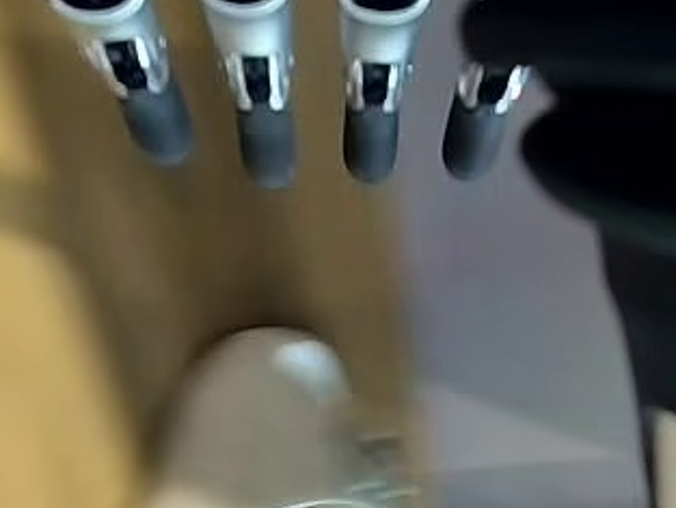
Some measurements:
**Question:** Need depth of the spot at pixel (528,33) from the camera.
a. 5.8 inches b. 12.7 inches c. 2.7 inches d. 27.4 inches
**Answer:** c. 2.7 inches

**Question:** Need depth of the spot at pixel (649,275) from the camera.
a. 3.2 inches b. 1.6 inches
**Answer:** a. 3.2 inches

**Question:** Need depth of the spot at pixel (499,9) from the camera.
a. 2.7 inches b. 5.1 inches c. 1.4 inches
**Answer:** a. 2.7 inches

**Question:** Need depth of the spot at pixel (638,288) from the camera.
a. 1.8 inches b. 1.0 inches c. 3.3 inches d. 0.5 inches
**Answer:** c. 3.3 inches

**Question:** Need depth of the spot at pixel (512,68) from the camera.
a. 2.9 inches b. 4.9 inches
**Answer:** a. 2.9 inches

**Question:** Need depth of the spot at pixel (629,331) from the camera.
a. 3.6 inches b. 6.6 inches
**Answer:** a. 3.6 inches

